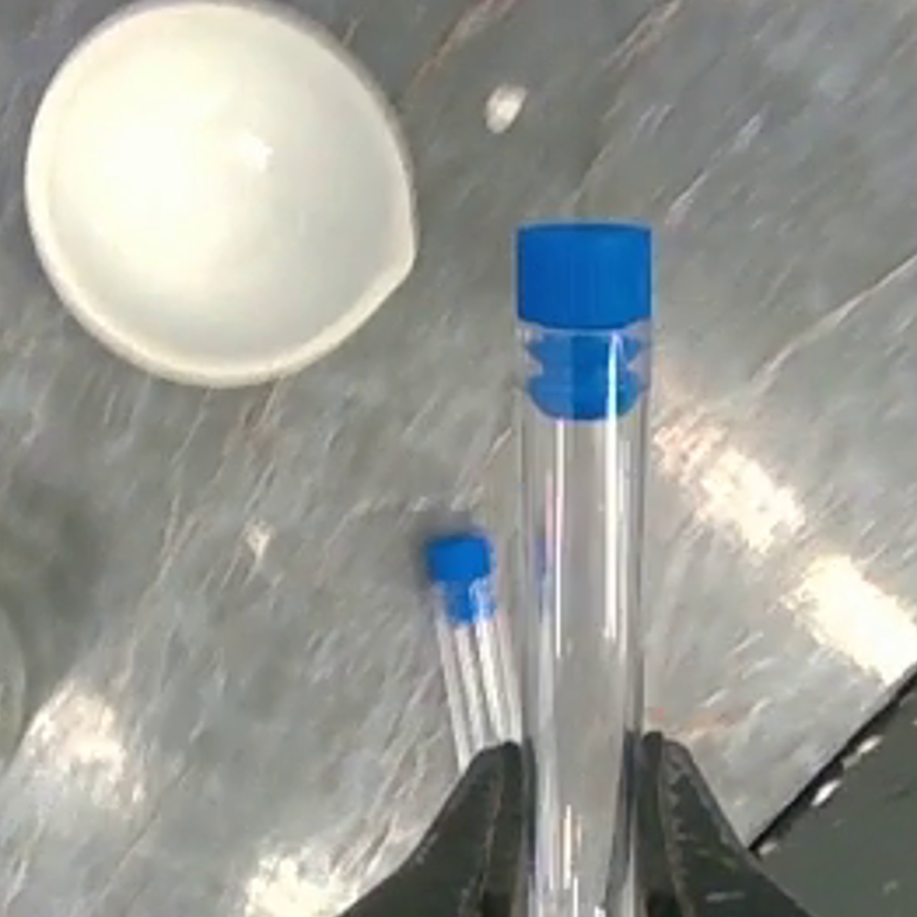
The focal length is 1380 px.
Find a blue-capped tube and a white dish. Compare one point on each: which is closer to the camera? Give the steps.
Blue-capped tube: pixel (586, 271), depth ≈ 12.4 cm
White dish: pixel (218, 166), depth ≈ 24.7 cm
Comparison: 12.4 < 24.7
Closer: blue-capped tube
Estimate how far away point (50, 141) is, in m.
0.233
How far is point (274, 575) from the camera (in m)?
0.275
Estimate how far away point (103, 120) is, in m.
0.237
